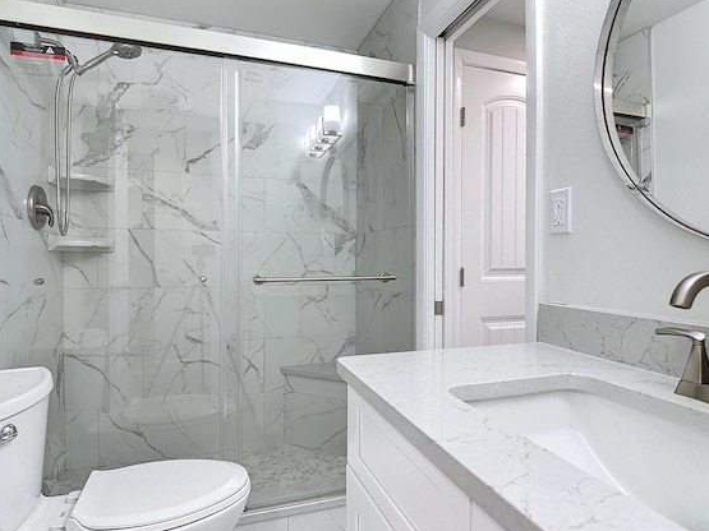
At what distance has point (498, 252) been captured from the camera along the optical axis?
2141mm

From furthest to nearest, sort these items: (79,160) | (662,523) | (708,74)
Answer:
(79,160) → (708,74) → (662,523)

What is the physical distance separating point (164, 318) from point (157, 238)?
12.9 inches

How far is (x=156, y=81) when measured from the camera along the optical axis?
1.86 meters

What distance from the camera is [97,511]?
4.15ft

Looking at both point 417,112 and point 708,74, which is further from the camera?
point 417,112

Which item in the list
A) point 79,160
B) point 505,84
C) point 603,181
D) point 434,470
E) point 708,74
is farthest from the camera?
point 505,84

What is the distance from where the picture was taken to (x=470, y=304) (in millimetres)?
2063

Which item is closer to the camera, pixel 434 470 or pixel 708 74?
pixel 434 470

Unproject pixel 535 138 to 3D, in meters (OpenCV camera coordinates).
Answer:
(0.48, -0.34, 1.18)

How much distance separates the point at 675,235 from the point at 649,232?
5 centimetres

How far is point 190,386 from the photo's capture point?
193 cm

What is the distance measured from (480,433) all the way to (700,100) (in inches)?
28.3

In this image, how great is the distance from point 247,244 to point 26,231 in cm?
78

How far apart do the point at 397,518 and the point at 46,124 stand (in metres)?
1.85

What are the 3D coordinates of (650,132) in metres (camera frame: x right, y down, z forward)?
(0.59, -0.27, 0.88)

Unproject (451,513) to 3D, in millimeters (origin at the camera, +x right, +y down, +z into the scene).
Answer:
(115, 293, 537)

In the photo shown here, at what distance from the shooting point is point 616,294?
0.95 meters

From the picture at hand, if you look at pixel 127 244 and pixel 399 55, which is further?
pixel 399 55

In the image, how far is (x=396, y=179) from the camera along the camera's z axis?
213cm

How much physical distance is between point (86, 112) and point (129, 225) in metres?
0.46

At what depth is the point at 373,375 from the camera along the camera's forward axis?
830mm

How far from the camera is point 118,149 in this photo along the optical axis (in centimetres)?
184
